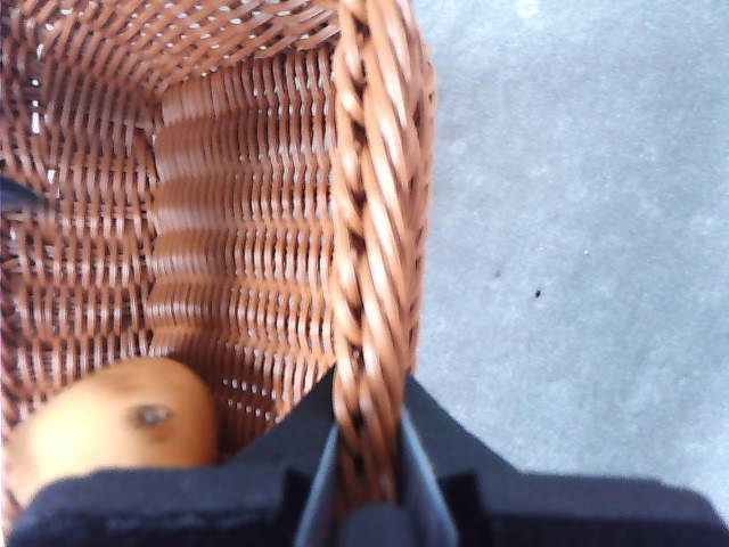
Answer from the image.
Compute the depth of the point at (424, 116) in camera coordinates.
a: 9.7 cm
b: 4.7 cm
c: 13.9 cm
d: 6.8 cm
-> a
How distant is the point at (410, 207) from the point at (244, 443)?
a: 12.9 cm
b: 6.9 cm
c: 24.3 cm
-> a
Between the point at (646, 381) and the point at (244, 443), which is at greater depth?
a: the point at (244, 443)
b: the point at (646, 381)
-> b
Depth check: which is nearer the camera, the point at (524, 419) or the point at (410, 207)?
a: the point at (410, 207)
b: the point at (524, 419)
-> a
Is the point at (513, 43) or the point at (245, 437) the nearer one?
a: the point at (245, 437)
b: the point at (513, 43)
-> a
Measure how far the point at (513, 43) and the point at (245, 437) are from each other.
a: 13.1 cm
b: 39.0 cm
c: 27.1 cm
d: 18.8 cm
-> c
